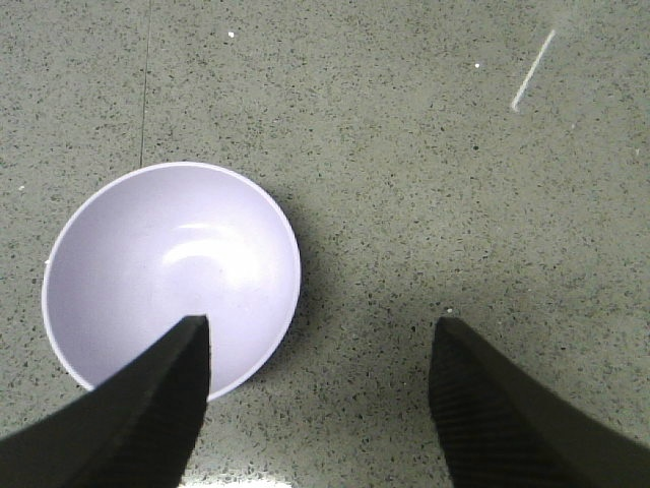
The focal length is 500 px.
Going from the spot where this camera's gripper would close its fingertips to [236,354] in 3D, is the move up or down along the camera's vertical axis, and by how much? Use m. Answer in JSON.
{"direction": "down", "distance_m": 0.040}

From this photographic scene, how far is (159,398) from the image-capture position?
84 mm

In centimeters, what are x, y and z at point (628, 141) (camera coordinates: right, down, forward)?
(21.8, -6.2, 36.3)

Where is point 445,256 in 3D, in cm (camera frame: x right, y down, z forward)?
(8.0, 1.9, 33.0)

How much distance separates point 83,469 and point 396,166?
31.3cm

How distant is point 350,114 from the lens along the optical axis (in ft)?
1.214

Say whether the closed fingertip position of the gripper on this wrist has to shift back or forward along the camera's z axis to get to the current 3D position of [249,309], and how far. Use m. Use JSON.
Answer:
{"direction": "forward", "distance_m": 0.178}

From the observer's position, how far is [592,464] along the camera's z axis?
64 mm

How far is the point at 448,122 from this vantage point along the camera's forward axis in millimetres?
368

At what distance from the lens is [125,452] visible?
0.069 meters

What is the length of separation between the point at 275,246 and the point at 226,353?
66mm

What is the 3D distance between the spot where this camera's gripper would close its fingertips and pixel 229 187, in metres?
0.185

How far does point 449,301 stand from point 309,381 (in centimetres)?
10.1

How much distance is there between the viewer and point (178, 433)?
9.4cm

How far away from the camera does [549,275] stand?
326 millimetres

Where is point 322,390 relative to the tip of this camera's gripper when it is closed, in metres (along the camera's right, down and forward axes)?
(-0.001, 0.067, 0.179)

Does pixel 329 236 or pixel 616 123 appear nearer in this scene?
pixel 329 236

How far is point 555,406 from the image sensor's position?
81mm

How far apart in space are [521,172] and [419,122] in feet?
0.260

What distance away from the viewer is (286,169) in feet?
1.155

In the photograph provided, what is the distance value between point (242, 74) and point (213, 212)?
5.20 inches

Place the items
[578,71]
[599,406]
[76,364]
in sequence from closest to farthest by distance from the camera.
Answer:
[76,364] → [599,406] → [578,71]

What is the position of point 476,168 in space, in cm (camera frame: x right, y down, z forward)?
(10.7, -4.2, 35.4)

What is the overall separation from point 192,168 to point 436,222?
16.2 cm

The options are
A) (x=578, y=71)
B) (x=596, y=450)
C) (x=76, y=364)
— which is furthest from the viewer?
(x=578, y=71)

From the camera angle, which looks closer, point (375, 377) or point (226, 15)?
point (375, 377)
